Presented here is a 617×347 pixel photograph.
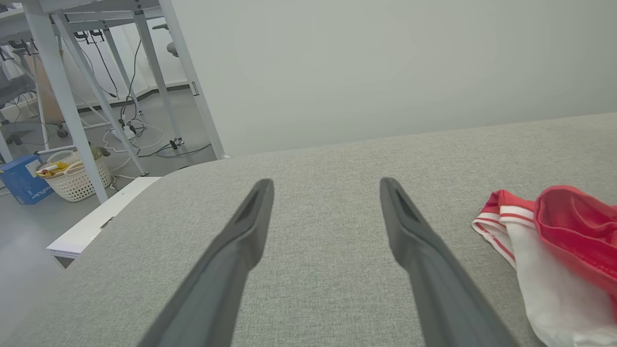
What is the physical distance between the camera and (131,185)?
89.8 centimetres

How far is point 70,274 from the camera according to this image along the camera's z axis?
316mm

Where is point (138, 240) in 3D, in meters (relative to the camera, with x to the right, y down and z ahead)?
(-0.212, 0.084, 0.337)

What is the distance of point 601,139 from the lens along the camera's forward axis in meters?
0.343

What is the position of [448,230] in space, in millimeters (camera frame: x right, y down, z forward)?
(136, 55, 253)

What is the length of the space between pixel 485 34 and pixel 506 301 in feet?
1.916

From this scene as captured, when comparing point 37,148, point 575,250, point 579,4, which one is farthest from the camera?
point 37,148

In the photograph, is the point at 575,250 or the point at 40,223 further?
the point at 40,223

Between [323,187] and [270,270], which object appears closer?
[270,270]

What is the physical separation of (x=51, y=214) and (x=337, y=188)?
1.505 m

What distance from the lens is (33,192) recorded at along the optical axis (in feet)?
4.291

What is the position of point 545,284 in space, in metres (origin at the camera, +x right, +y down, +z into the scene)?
(0.181, 0.085, 0.193)

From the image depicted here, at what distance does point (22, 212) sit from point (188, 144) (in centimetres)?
85.9

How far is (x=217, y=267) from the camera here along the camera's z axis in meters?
0.069

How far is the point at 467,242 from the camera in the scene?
0.785ft

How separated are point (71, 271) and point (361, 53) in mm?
630

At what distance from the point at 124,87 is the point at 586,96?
297.4cm

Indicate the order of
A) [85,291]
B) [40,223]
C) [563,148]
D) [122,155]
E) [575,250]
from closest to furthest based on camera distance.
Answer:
[575,250]
[85,291]
[563,148]
[40,223]
[122,155]

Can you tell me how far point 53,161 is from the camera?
1.303m

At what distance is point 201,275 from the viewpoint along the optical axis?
66 millimetres

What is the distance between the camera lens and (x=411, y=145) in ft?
1.363

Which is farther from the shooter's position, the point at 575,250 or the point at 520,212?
the point at 520,212

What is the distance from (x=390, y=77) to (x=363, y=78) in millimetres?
63
